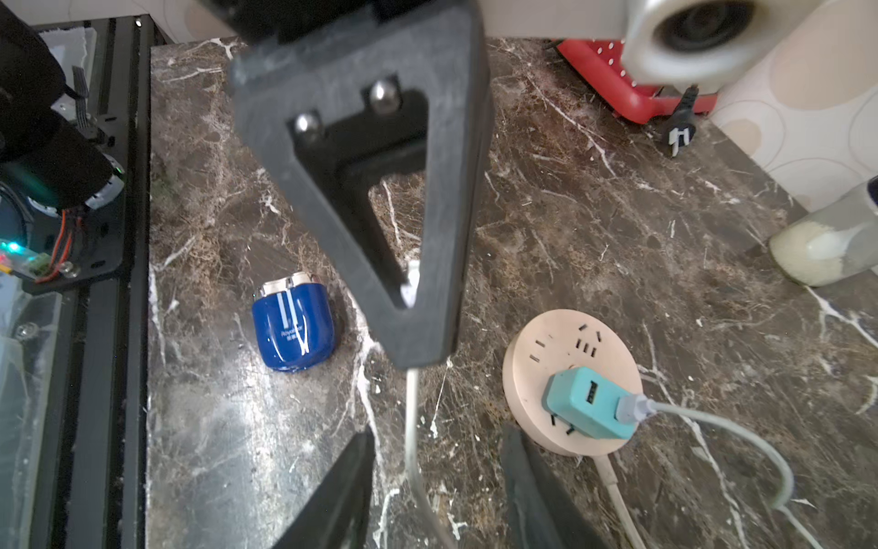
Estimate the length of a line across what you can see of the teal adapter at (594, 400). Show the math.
Physical span: about 3.9 cm
Edge pixels: (577, 430), (607, 379)
Apparent span = sqrt((607 - 577)^2 + (430 - 379)^2) = 59 px
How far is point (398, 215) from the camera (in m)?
0.321
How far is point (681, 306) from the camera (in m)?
0.301
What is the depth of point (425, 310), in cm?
8.0
